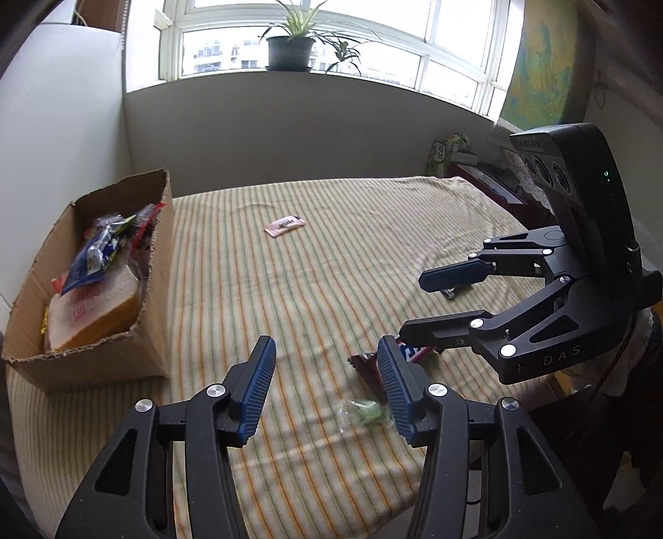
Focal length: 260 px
Which is nearer in depth, the spot at pixel (211, 330) or the spot at pixel (442, 333)? Answer in a sentence.
Answer: The spot at pixel (442, 333) is nearer the lens.
camera to the spot at pixel (519, 239) distance pls
Roughly is fine. Answer in a sentence.
Answer: It's about 16 cm away.
Farther one, the spot at pixel (387, 153) or the spot at pixel (204, 309)? Answer in a sentence.
Answer: It would be the spot at pixel (387, 153).
what depth is the spot at pixel (491, 212) at
Roughly is fine. Tell me briefly.
Answer: 41 cm or so.
What's the camera depth reading for the spot at pixel (413, 309)? Roughly is fine. Tell me briefly.
Answer: Around 23 cm.
